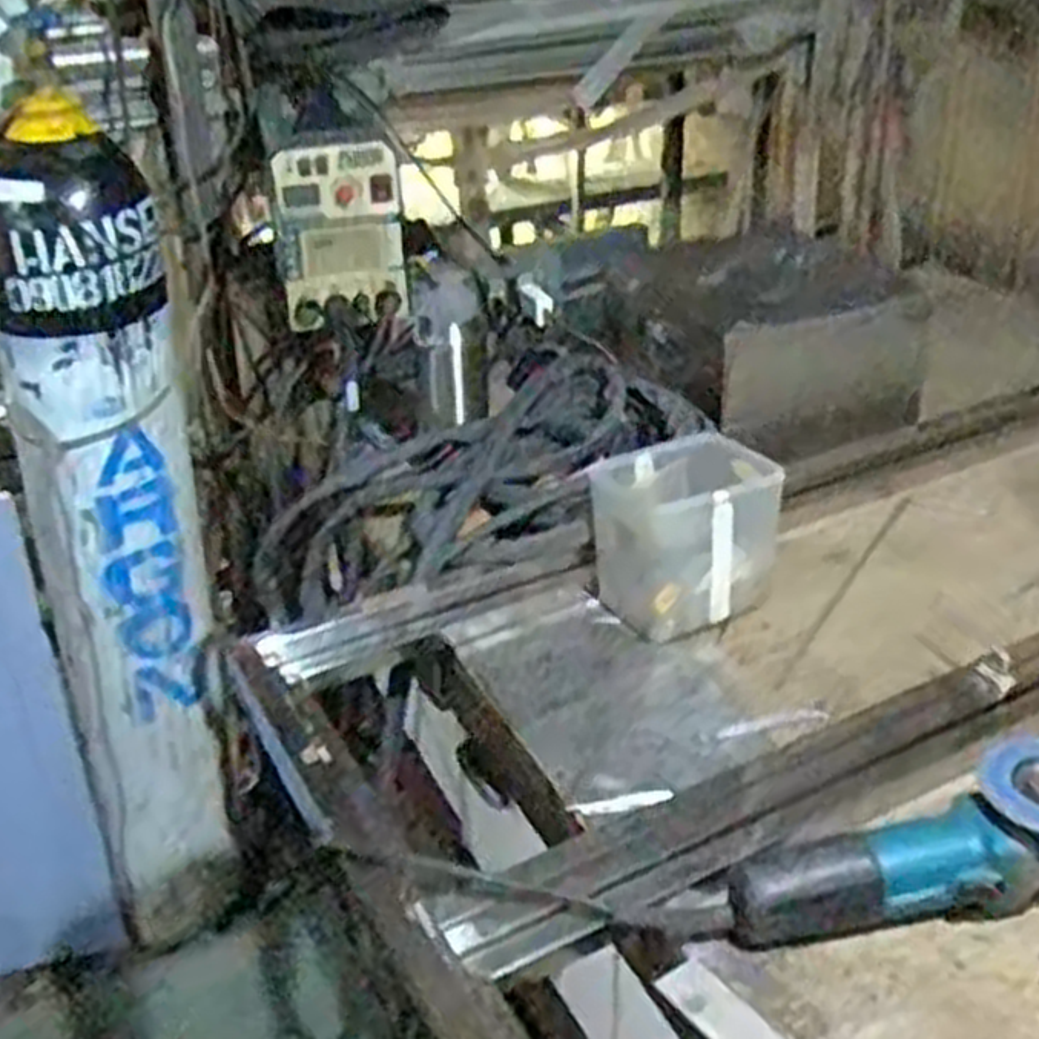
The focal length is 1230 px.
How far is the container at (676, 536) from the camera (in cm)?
128.0
